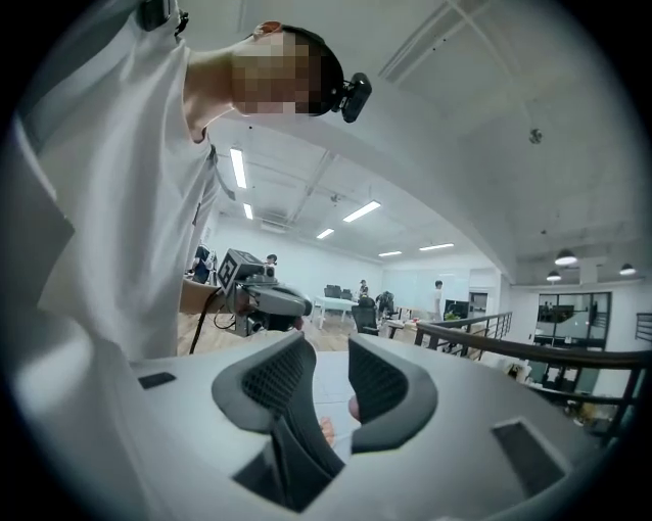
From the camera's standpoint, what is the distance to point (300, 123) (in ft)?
2.532

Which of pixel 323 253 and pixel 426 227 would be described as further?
pixel 323 253

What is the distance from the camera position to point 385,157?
0.946 metres

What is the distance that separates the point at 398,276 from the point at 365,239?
6.486 feet

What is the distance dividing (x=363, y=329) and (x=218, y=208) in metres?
5.722

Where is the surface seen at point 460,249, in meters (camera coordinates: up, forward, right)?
(0.339, 4.127, 4.401)

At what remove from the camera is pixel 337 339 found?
2990 millimetres

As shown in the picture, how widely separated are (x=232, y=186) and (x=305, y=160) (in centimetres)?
239.1

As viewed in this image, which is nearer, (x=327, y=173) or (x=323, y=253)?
(x=327, y=173)

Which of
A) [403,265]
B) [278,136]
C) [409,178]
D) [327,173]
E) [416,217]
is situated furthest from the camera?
[403,265]

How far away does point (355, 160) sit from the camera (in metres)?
1.040

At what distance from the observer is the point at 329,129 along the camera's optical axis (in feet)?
2.618

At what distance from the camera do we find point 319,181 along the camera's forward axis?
329.0cm

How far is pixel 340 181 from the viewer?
10.333 feet

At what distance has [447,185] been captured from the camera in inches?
49.13

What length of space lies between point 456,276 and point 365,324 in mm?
4032

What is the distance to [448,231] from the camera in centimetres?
423.6

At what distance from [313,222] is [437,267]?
4.777 meters

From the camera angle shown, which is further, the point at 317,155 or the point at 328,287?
the point at 328,287

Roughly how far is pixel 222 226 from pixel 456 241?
820.7 cm

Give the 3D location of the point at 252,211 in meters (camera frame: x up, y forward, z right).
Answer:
(1.703, 5.023, -2.571)

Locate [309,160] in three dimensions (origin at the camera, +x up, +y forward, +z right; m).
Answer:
(1.831, 2.545, -0.312)

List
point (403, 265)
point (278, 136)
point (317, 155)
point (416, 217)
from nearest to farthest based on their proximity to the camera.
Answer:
point (278, 136)
point (317, 155)
point (416, 217)
point (403, 265)
